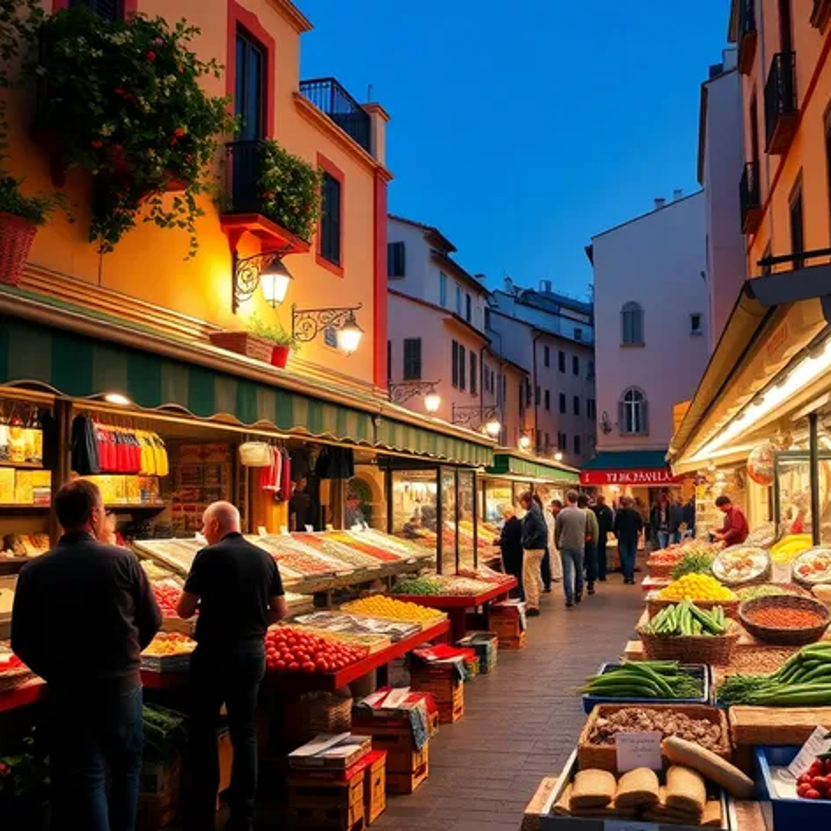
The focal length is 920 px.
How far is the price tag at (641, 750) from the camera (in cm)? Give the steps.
Opposite edges: (615, 753), (661, 753)
Physical size ~ 16.8 cm
Apparent size = 661 - 615 = 46 px
Depth = focal length * physical size / apparent size = 920 * 16.8 / 46 = 336.0 cm
